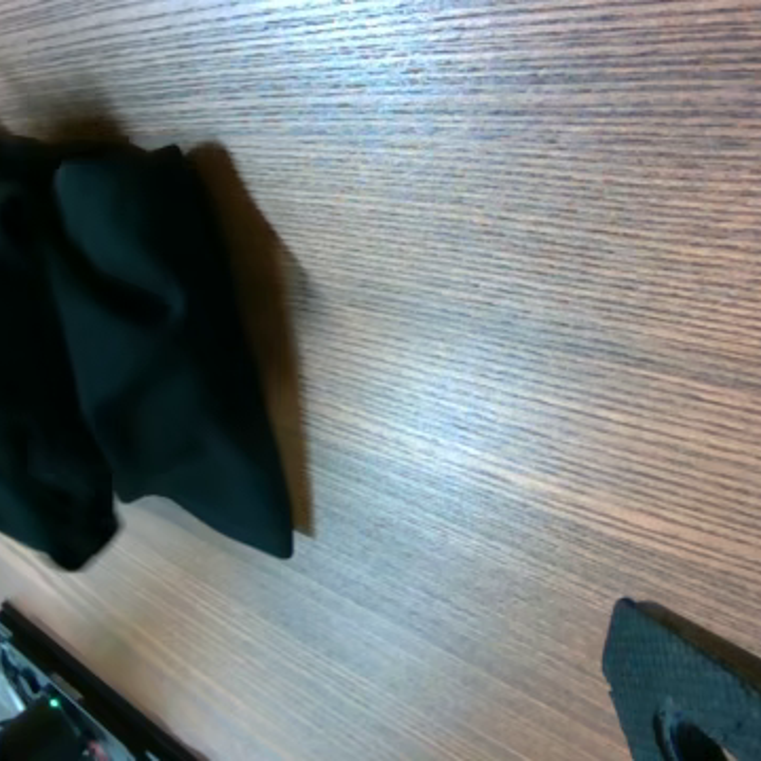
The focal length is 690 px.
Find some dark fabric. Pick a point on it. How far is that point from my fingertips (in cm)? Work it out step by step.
Where the fingertips would meet: at (290, 630), depth ~ 9.5 cm
Dark fabric: at (32, 246), depth ~ 23.4 cm
Forward = object depth - fingertip depth = 23.4 - 9.5 = 13.9 cm
Right of the fingertips ~ -8.8 cm
Down from the fingertips ~ -8.0 cm
Straight-line distance = sqrt(forward**2 + right**2 + down**2) = sqrt(13.9**2 + (-8.8)**2 + (-8.0)**2) = 18.3 cm
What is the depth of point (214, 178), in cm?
21.9
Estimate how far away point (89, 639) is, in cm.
54.7
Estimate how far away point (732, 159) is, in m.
0.128
